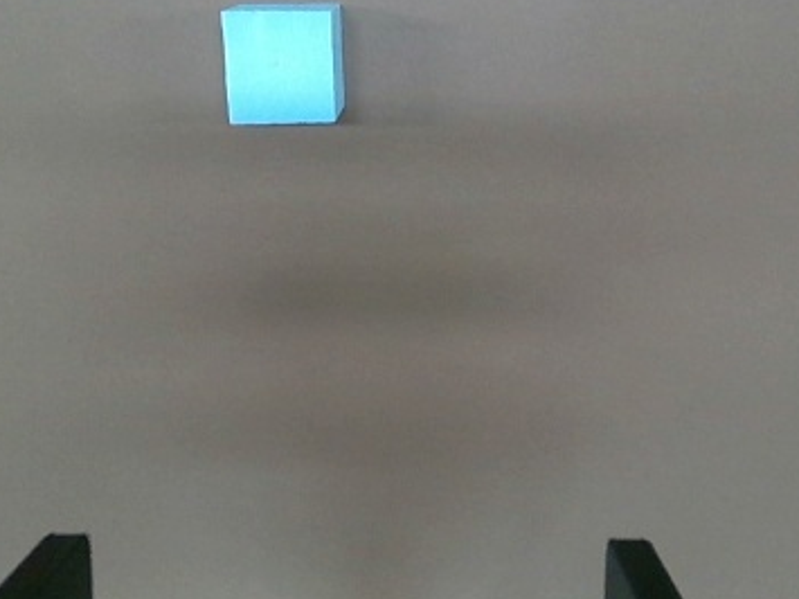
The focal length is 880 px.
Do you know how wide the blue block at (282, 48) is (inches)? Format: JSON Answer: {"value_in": 2.6}
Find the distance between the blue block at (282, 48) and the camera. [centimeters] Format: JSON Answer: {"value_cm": 47.8}
